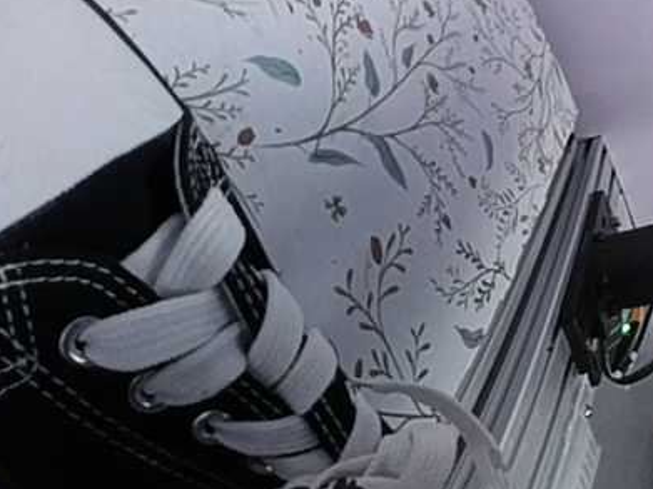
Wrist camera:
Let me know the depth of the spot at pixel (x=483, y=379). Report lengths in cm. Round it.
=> Roughly 26 centimetres.
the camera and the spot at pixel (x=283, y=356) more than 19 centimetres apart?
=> no
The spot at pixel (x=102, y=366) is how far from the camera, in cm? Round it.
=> Approximately 9 centimetres.
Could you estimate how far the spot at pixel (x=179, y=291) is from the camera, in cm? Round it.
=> Around 10 centimetres.
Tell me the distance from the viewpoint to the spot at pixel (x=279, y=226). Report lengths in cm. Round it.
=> Roughly 18 centimetres.
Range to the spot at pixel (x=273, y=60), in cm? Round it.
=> It's 20 centimetres away.
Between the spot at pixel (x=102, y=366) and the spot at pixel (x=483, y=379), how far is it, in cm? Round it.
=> It's about 21 centimetres.
